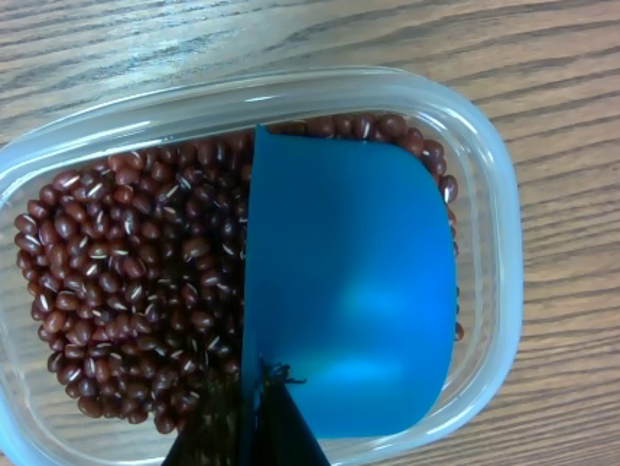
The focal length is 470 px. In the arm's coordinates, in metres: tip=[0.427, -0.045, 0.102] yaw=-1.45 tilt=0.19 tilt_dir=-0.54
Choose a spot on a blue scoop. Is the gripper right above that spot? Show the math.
Blue scoop: pixel (351, 259)
Going straight down, the gripper lands at: (239, 297)
Offset right in the image ≈ 0.023 m
Offset up in the image ≈ 0.024 m
Image right, in the arm's axes = (cos(yaw), sin(yaw)) = (cos(-1.45), sin(-1.45)) = (0.121, -0.993)
Image up, in the arm's axes = (-sin(yaw), cos(yaw)) = (0.993, 0.121)
Move = offset right × image right + offset up × image up = 0.023 × (0.121, -0.993) + 0.024 × (0.993, 0.121) = (0.027, -0.020) m
Target = tip + move = (0.427, -0.045) + (0.027, -0.020) = (0.454, -0.065) m
Distance to move = √(0.027² + (-0.020)²) = 0.034 m
Lined up (within 0.02 m)? 0.034 ≥ 0.02, so no
